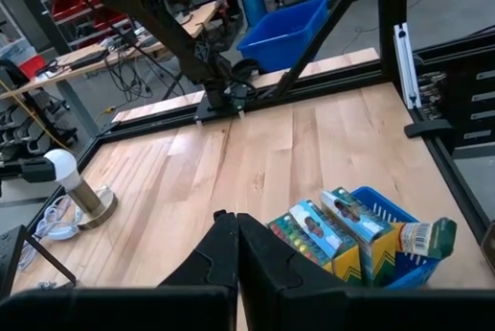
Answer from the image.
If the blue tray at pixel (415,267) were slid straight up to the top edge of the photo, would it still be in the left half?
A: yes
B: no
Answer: B: no
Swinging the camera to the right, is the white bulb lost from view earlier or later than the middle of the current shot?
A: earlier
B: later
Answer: A: earlier
